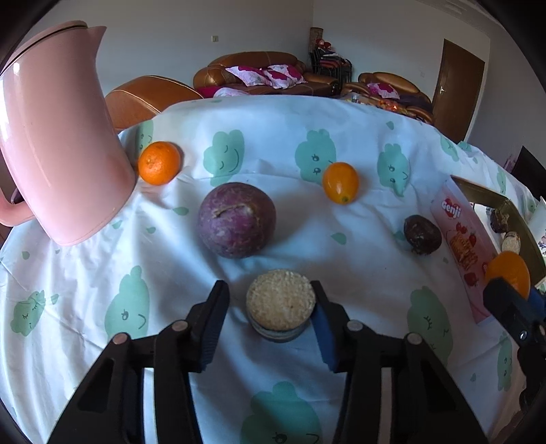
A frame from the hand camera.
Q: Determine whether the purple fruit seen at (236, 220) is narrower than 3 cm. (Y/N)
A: N.
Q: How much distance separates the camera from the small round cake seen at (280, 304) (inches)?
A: 4 in.
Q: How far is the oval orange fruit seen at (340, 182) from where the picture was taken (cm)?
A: 17 cm.
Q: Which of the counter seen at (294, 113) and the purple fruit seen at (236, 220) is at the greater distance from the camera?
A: The counter.
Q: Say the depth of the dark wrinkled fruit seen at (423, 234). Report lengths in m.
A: 0.13 m.
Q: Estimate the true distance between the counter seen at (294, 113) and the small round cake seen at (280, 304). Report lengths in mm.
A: 190 mm.
